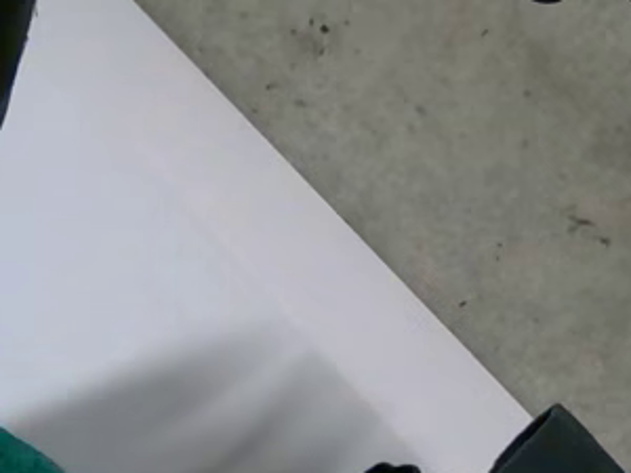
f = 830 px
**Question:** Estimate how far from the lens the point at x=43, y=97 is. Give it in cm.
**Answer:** 37.8 centimetres.

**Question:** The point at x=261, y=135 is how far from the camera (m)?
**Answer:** 0.558 metres.

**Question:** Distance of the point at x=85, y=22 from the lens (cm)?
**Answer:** 48.7 centimetres.

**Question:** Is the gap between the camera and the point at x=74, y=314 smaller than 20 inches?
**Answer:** Yes.

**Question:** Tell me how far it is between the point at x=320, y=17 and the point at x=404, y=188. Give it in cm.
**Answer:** 12.0 centimetres.

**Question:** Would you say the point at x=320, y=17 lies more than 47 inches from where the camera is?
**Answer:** No.

